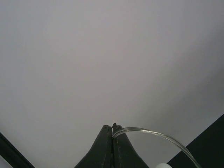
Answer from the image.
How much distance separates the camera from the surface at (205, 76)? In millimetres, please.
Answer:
The surface at (205, 76) sits about 619 mm away.
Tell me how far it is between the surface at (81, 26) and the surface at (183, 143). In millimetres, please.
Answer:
Best guess: 665 mm.
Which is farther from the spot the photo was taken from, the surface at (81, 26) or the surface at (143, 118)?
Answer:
The surface at (143, 118).
